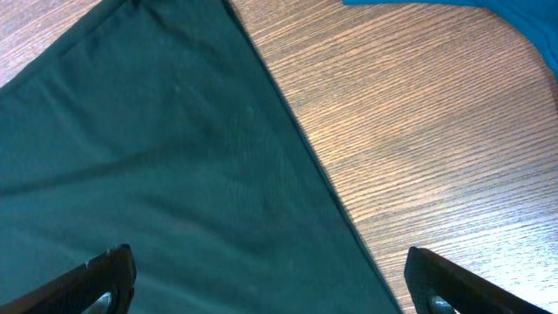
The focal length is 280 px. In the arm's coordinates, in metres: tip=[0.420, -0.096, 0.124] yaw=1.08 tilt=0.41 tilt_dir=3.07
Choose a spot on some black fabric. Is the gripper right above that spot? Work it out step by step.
Black fabric: at (158, 158)
Going straight down, the gripper lands at: (306, 190)
Error right in the image ≈ -0.132 m
Error up in the image ≈ 0.025 m
Image right, in the arm's axes = (cos(yaw), sin(yaw)) = (cos(1.08), sin(1.08)) = (0.471, 0.882)
Image up, in the arm's axes = (-sin(yaw), cos(yaw)) = (-0.882, 0.471)
Move = error right × image right + error up × image up = -0.132 × (0.471, 0.882) + 0.025 × (-0.882, 0.471) = (-0.084, -0.105) m
Goal = tip + move = (0.420, -0.096) + (-0.084, -0.105) = (0.336, -0.201) m
Distance to move = √((-0.084)² + (-0.105)²) = 0.134 m
Lined up (within 0.02 m)? 0.134 ≥ 0.02, so no
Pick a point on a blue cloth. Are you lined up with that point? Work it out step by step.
Blue cloth: at (532, 16)
Going straight down, the gripper lands at: (306, 190)
Error right in the image ≈ 0.145 m
Error up in the image ≈ 0.121 m
Image right, in the arm's axes = (cos(yaw), sin(yaw)) = (cos(1.08), sin(1.08)) = (0.471, 0.882)
Image up, in the arm's axes = (-sin(yaw), cos(yaw)) = (-0.882, 0.471)
Move = error right × image right + error up × image up = 0.145 × (0.471, 0.882) + 0.121 × (-0.882, 0.471) = (-0.038, 0.185) m
Goal = tip + move = (0.420, -0.096) + (-0.038, 0.185) = (0.382, 0.089) m
Distance to move = √((-0.038)² + 0.185²) = 0.189 m
Lined up (within 0.02 m)? 0.189 ≥ 0.02, so no
